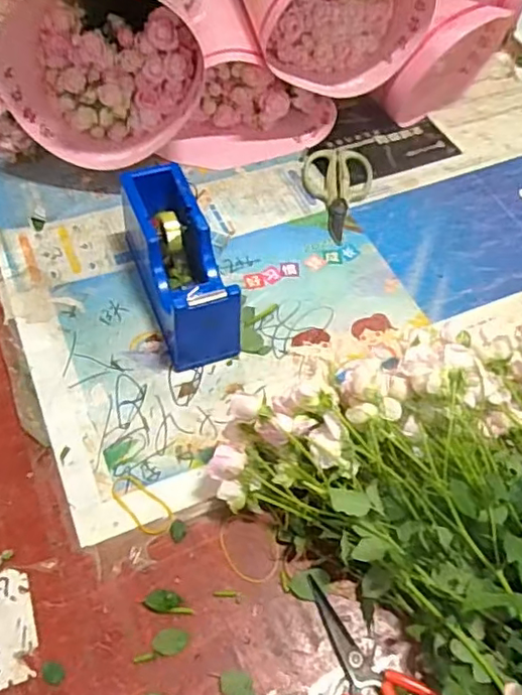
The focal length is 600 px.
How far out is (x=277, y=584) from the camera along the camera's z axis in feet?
1.726

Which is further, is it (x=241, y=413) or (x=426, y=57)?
(x=426, y=57)

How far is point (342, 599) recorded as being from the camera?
1.723 ft

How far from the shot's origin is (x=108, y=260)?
0.727 m

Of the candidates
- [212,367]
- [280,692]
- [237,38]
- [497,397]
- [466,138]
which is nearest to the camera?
[280,692]

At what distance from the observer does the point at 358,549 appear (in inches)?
19.15

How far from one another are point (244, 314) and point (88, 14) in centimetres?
40.4

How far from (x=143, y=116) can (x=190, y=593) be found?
564 mm

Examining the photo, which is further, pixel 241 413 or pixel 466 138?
pixel 466 138

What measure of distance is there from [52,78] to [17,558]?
563 mm

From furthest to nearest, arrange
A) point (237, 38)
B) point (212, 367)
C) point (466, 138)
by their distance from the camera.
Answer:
point (466, 138), point (237, 38), point (212, 367)

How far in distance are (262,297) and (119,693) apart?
0.426 meters

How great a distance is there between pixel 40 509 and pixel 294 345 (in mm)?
311

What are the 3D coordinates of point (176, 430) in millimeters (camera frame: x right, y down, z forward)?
(-85, 84, 607)

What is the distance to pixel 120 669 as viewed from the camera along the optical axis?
48.3 cm

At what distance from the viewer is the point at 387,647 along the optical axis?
1.657 feet

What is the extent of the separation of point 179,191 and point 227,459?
30.7cm

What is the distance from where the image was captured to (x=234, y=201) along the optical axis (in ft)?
2.626

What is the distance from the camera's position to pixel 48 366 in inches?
24.63

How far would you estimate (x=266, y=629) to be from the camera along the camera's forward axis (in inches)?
19.93

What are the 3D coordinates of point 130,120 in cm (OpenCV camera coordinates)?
(-16.4, -28.5, 76.1)

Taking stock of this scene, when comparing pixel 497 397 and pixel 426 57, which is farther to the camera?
pixel 426 57

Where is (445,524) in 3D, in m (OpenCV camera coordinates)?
(0.155, 0.149, 0.505)
